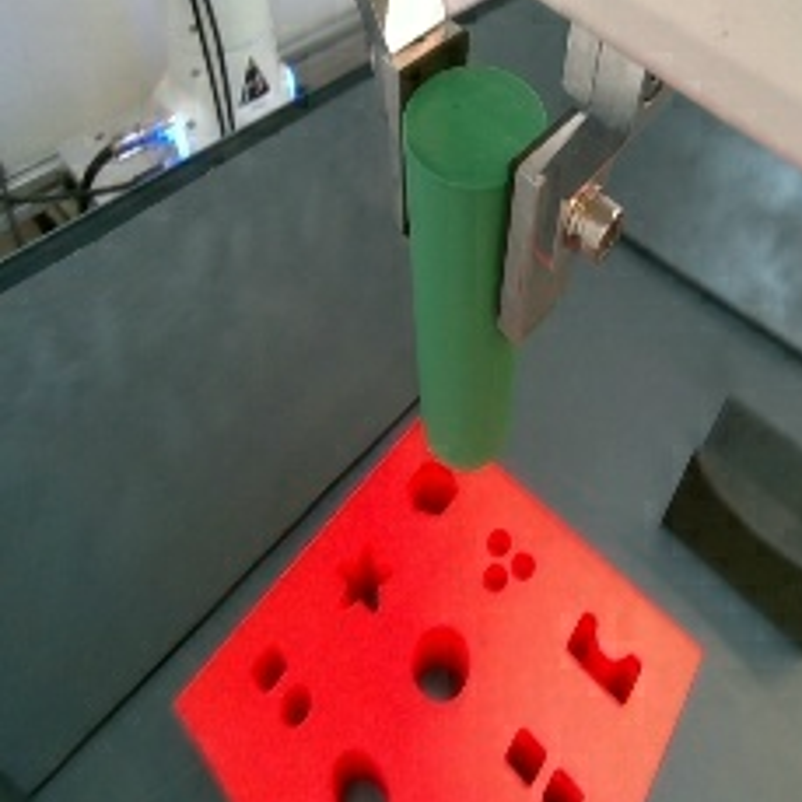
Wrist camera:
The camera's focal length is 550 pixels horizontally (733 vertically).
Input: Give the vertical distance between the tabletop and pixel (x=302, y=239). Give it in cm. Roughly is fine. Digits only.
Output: 11
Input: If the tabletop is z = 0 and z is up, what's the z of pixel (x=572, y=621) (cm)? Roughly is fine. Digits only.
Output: 5
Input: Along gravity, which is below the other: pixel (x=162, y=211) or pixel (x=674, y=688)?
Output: pixel (x=674, y=688)
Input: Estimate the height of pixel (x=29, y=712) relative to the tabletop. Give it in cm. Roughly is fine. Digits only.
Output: 3
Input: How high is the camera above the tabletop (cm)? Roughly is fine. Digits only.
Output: 39
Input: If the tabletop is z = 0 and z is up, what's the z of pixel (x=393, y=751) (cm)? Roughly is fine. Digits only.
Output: 5
